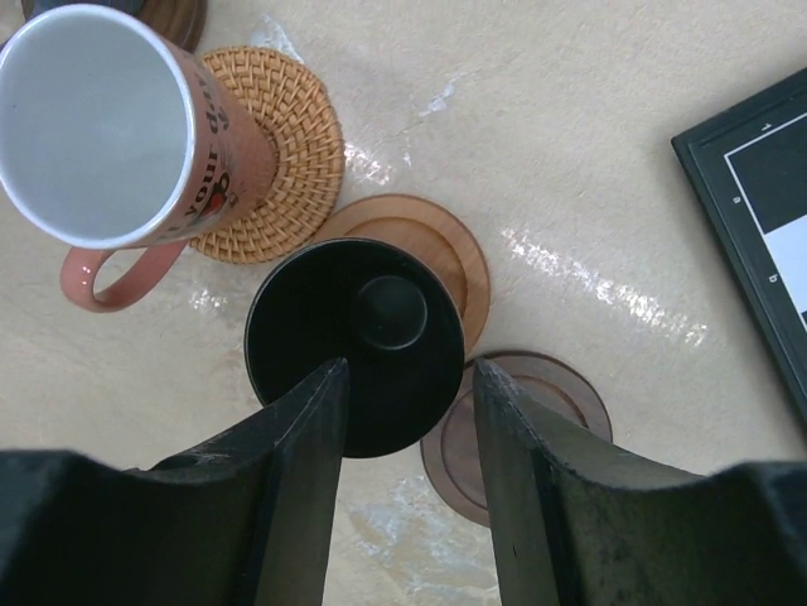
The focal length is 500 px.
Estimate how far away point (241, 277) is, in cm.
24.5
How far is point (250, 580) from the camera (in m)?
0.067
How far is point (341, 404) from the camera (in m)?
0.130
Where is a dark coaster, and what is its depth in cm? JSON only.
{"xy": [449, 448], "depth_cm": 23.8}
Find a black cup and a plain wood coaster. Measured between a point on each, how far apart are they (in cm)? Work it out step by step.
Black cup: at (359, 302), depth ≈ 22.5 cm
Plain wood coaster: at (407, 221), depth ≈ 22.5 cm
Gap across the image ≈ 4.2 cm
Depth gap = 22.5 − 22.5 = 0.0 cm
Straight-line distance = √(gap across the image² + depth gap²) = √(4.2² + 0.0²) = 4.2 cm
